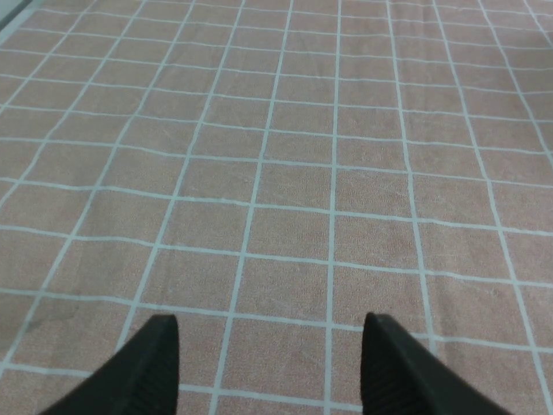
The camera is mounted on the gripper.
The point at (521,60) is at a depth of 44.2 cm.
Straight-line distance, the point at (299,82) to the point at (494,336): 23.9 cm.
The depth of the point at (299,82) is 40.7 cm.
